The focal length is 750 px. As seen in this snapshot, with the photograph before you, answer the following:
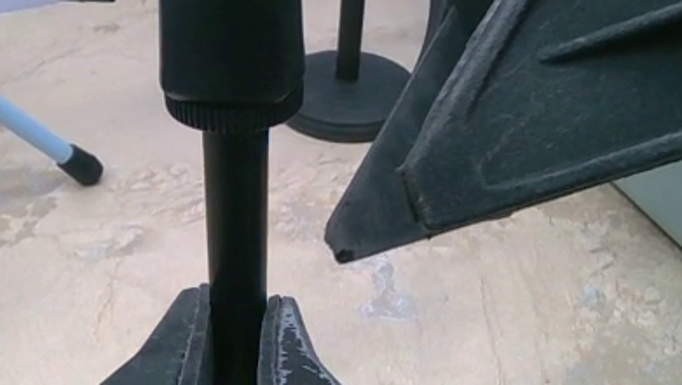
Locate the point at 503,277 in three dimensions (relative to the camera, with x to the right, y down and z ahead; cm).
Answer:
(9.0, 4.8, 43.5)

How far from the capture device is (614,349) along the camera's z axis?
1.309 feet

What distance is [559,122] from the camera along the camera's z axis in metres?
0.137

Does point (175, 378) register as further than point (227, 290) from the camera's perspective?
No

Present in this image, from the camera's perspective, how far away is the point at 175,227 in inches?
17.73

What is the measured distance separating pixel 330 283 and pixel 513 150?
295 mm

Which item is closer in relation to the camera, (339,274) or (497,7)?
(497,7)

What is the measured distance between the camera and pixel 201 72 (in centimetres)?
10.2

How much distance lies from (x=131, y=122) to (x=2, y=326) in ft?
0.644

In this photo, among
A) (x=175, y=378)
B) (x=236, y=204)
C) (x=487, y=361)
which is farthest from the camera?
(x=487, y=361)

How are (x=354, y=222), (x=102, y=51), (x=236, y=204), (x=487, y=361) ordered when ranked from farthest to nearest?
(x=102, y=51) > (x=487, y=361) > (x=354, y=222) > (x=236, y=204)

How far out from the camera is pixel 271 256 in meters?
0.436

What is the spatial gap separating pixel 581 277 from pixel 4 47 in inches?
19.07

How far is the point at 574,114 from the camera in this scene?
137 mm

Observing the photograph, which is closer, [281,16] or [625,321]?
[281,16]

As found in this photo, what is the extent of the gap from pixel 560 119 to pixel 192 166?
38.8cm

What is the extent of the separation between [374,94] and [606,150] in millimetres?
419

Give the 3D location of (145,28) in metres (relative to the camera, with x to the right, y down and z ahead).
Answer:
(-0.173, -0.144, 0.649)

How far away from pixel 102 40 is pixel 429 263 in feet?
1.177

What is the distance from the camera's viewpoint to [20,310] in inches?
15.41

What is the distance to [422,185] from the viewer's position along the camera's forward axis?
5.25 inches

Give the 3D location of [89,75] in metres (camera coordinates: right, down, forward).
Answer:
(-0.200, -0.093, 0.581)

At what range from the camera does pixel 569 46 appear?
13.9 centimetres
